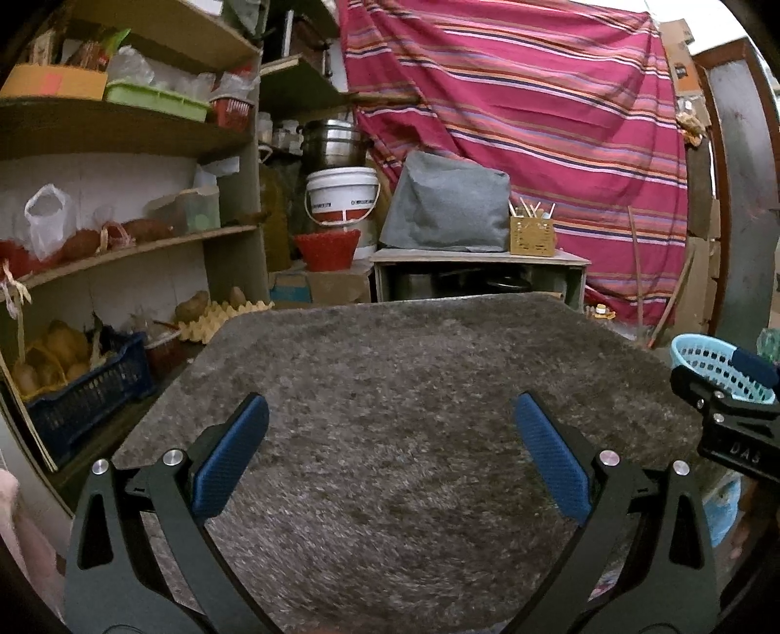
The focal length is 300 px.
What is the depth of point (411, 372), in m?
0.384
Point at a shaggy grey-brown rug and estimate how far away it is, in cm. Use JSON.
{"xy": [391, 503], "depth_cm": 19.3}
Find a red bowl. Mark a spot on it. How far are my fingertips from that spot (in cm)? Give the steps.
Where the fingertips would meet: at (389, 389), depth ≈ 13.1 cm
Red bowl: at (331, 249), depth ≈ 97.0 cm
Ahead = object depth - fingertip depth = 97.0 - 13.1 = 83.9 cm
Right of the fingertips ≈ -19.3 cm
Down from the fingertips ≈ -23.6 cm
Distance = sqrt(ahead^2 + right^2 + down^2) = sqrt(83.9^2 + (-19.3)^2 + (-23.6)^2) = 89.3 cm
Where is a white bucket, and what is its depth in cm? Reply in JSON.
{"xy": [345, 194], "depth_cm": 110.1}
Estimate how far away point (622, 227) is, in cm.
116.0
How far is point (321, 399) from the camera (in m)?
0.333
